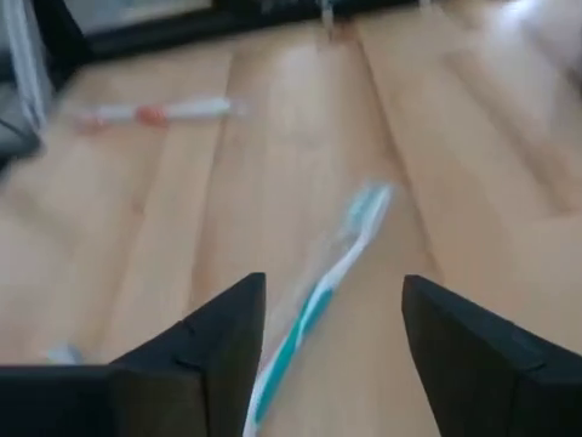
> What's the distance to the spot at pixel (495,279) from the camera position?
roughly 8in
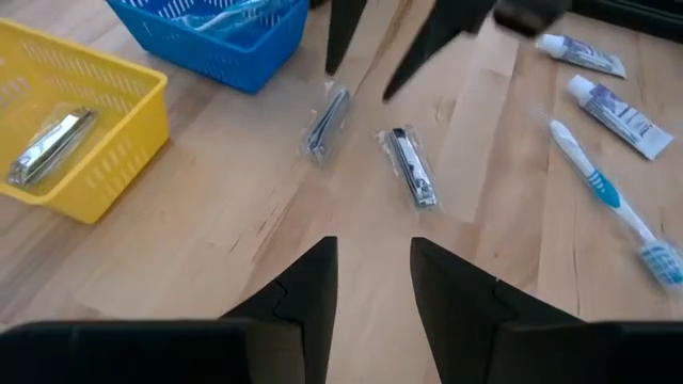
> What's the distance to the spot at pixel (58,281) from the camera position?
roughly 9in
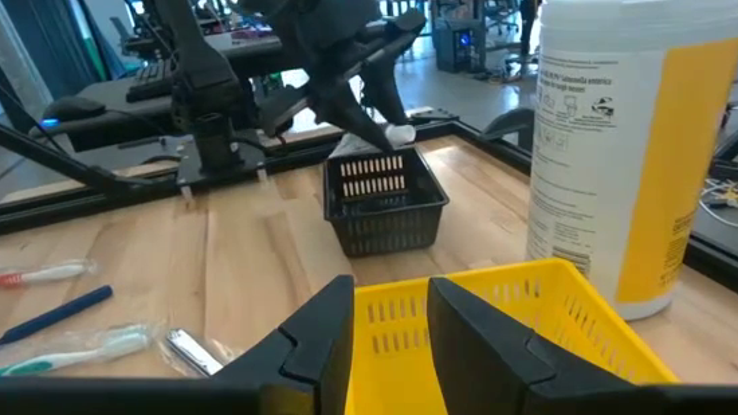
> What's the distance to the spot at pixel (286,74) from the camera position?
roughly 40in
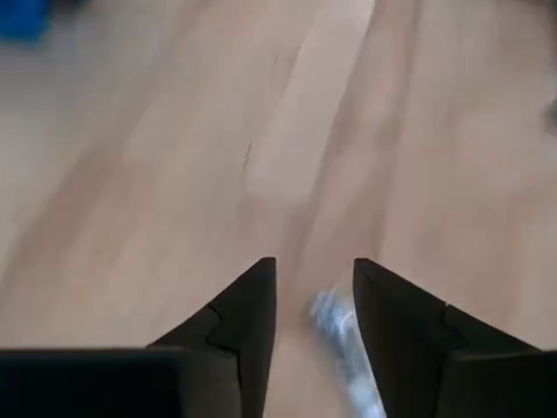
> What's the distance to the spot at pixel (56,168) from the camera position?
roughly 9in
